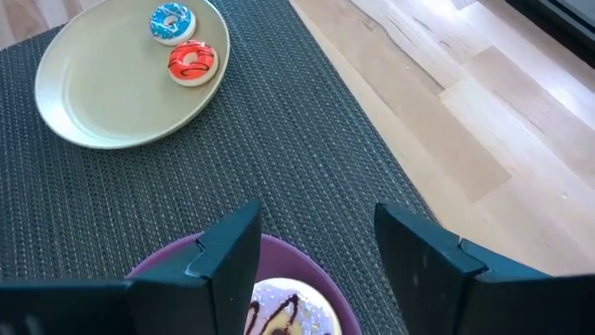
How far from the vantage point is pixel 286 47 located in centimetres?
32.2

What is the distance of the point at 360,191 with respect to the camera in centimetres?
25.9

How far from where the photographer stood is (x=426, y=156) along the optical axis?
10.48 inches

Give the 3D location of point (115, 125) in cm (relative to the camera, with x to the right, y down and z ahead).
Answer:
(-17.7, -4.2, 29.7)

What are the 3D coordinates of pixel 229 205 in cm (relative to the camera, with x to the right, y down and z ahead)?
(-5.7, 3.2, 26.4)

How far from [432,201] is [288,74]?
18.1 centimetres

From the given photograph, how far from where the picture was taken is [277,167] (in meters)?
0.273

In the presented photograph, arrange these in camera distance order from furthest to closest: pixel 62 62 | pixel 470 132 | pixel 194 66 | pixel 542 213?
pixel 62 62, pixel 194 66, pixel 470 132, pixel 542 213

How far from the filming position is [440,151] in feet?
0.875

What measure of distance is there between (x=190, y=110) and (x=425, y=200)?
0.753 feet

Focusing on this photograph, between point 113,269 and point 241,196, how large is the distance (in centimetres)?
12.1

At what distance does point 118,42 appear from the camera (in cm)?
33.4

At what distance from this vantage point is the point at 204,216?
262mm

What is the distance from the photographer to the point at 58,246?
0.262m

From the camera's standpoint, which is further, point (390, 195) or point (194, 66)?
point (194, 66)

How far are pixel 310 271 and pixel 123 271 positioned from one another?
0.519 feet

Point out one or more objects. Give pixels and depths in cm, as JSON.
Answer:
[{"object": "blue donut", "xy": [172, 21], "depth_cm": 31.7}, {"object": "red donut", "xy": [192, 61], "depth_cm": 29.6}, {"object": "purple plate", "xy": [280, 250], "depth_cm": 21.8}]

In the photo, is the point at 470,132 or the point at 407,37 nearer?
the point at 470,132
